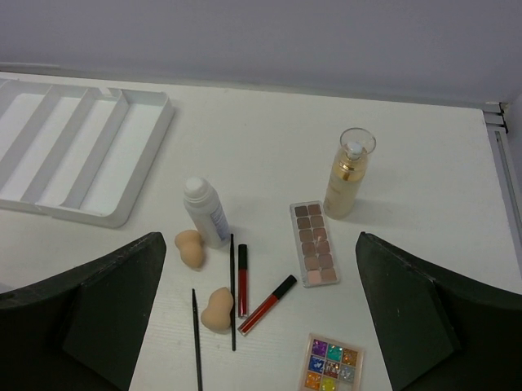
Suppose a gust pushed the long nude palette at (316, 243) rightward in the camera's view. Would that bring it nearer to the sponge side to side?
no
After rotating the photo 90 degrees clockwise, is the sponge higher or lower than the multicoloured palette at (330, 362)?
higher
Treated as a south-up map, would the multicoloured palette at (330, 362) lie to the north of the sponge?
yes
